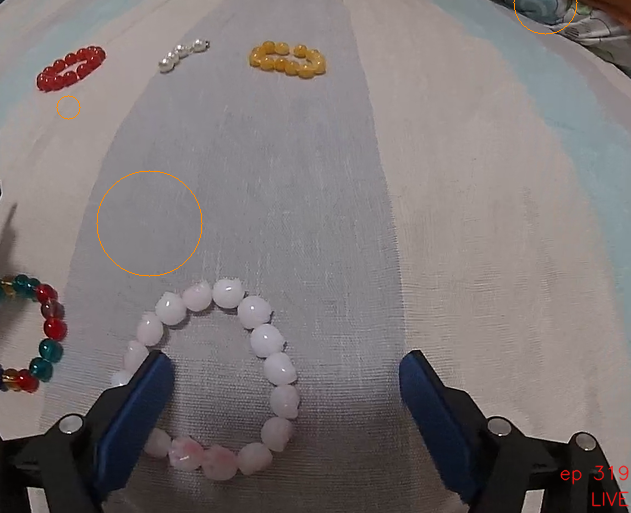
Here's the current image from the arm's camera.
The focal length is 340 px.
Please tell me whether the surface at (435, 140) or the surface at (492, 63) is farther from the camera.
The surface at (492, 63).
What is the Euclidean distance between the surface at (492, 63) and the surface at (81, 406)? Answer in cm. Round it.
38 cm.
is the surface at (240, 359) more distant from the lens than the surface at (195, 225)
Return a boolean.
False
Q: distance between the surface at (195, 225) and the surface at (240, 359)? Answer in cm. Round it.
6 cm.
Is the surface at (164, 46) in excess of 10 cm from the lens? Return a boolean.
True
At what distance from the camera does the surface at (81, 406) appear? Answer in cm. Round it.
10 cm.
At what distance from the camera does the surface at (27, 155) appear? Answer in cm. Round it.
16 cm.
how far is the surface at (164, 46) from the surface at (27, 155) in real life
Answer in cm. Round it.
15 cm.
